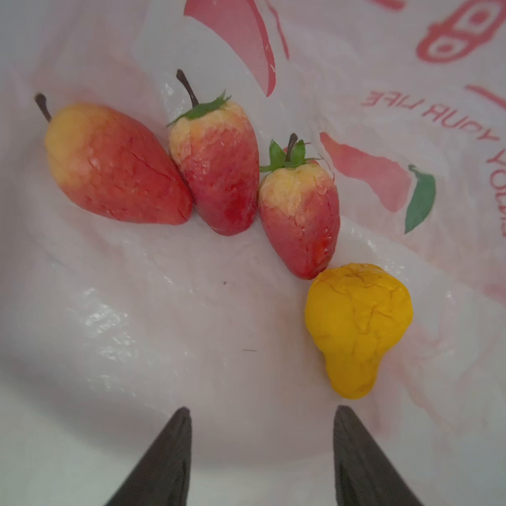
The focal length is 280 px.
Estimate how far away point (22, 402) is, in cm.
14.9
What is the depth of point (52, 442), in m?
0.150
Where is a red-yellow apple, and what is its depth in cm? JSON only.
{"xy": [112, 171], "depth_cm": 13.8}
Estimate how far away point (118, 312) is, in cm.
17.2
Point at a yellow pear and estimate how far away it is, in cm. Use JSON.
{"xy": [357, 323], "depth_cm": 16.2}
